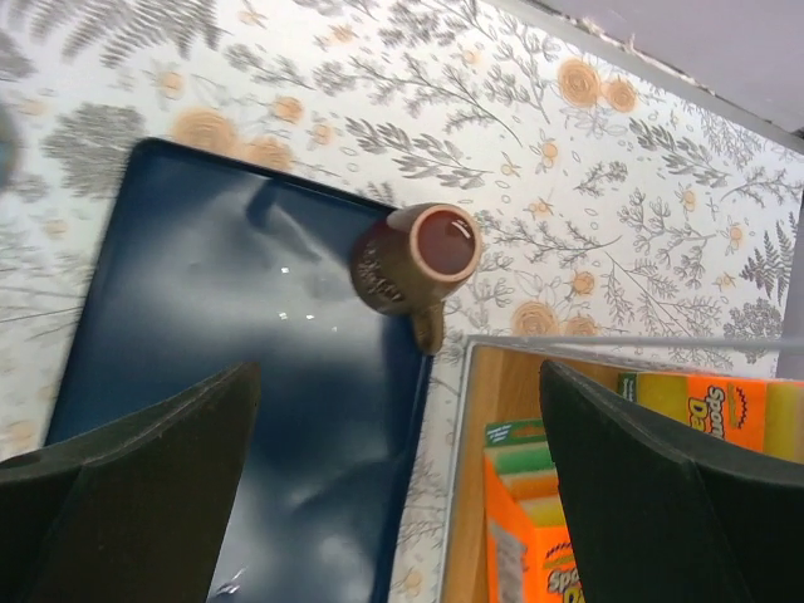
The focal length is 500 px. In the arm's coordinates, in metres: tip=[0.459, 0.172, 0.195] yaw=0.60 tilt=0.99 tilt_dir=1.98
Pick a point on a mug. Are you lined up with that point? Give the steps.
Mug: pixel (420, 251)
Spot straight below the gripper: (324, 360)
Gap right in the picture ≈ 0.037 m
Gap up in the picture ≈ 0.057 m
Picture right, in the arm's axes = (cos(yaw), sin(yaw)) = (cos(0.60), sin(0.60)) = (0.825, 0.565)
Picture up, in the arm's axes = (-sin(yaw), cos(yaw)) = (-0.565, 0.825)
Move = gap right · picture right + gap up · picture up = 0.037 · (0.825, 0.565) + 0.057 · (-0.565, 0.825) = (-0.002, 0.068) m
Target = tip + move = (0.459, 0.172) + (-0.002, 0.068) = (0.457, 0.240) m
Length of the move = √((-0.002)² + 0.068²) = 0.068 m
Lined up (within 0.02 m)? 0.068 ≥ 0.02, so no
